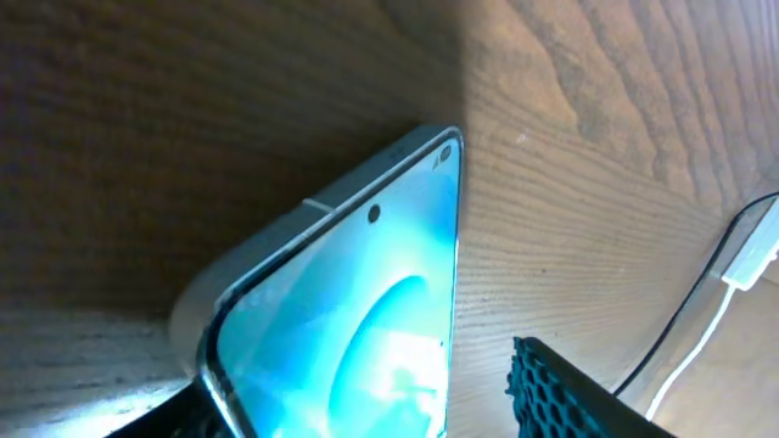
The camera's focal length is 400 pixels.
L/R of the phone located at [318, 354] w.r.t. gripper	Left
